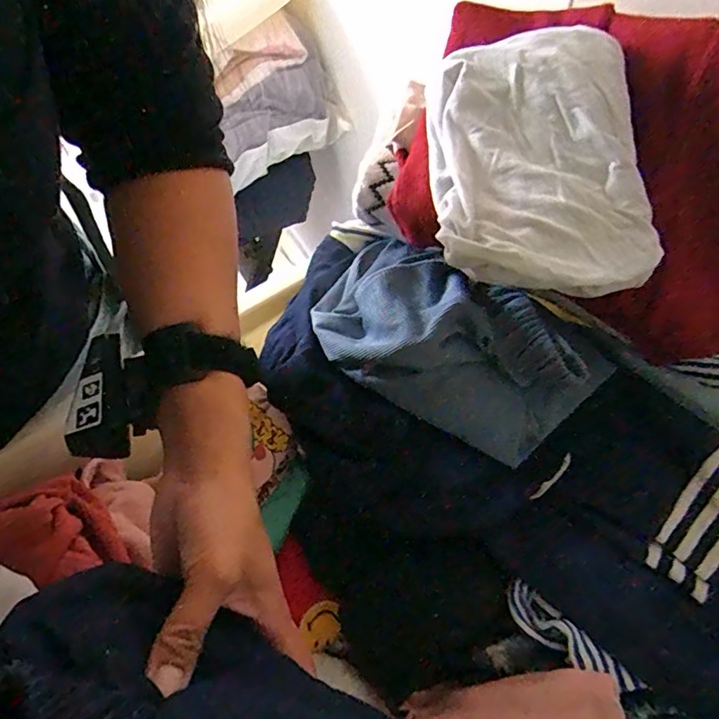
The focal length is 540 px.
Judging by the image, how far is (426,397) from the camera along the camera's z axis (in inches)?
15.73

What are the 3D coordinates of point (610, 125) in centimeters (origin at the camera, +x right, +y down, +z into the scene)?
(16.0, -14.9, 34.1)

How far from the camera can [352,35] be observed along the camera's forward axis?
878mm

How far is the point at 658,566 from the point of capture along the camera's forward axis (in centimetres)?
36.6

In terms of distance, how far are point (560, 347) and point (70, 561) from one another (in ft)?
1.211

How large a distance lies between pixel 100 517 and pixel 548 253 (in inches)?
14.27

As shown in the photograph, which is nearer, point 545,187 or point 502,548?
point 545,187

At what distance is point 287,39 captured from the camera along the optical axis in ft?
2.956

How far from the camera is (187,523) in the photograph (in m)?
0.251

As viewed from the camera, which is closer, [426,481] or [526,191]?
[526,191]

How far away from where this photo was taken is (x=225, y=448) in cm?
27.2

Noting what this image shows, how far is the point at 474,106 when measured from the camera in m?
0.350

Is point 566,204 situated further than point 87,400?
Yes

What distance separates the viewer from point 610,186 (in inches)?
13.24

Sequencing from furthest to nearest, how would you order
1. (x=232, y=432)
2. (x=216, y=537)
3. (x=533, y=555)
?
(x=533, y=555)
(x=232, y=432)
(x=216, y=537)

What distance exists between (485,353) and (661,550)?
18.0cm

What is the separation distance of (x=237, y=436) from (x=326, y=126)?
84.0 cm

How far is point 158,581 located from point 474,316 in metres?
0.260

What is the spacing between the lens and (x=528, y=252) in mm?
304

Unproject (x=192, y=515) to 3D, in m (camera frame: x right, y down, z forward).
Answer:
(-0.079, 0.074, 0.253)

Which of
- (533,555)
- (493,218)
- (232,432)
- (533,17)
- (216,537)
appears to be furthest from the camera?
(533,17)

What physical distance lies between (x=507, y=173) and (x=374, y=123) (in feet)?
2.129

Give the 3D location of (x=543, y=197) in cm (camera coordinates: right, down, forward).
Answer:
(11.1, -9.9, 32.5)
